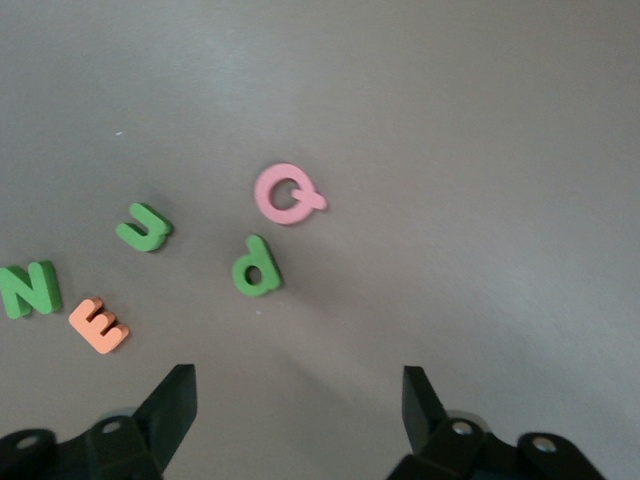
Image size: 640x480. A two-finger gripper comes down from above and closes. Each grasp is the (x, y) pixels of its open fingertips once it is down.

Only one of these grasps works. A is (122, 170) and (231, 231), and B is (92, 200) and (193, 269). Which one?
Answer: B

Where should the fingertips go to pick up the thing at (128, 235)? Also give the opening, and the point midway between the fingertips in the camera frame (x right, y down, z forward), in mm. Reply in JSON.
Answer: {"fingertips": [[114, 204], [179, 252]], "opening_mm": 47, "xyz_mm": [-103, -9, 226]}

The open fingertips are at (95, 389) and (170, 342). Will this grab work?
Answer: No

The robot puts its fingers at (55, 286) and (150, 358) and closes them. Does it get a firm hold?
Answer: No

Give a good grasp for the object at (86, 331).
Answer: [[79, 345], [124, 301]]

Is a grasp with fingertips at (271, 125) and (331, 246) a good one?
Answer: Yes

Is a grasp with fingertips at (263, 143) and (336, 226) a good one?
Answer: Yes

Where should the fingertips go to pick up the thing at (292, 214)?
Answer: [[286, 240], [288, 145]]

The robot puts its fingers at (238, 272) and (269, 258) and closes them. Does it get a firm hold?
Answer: No

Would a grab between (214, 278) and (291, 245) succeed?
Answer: Yes

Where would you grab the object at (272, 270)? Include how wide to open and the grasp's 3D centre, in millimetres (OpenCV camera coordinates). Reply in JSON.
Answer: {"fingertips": [[218, 281], [291, 249]], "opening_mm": 47, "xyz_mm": [-40, 13, 225]}

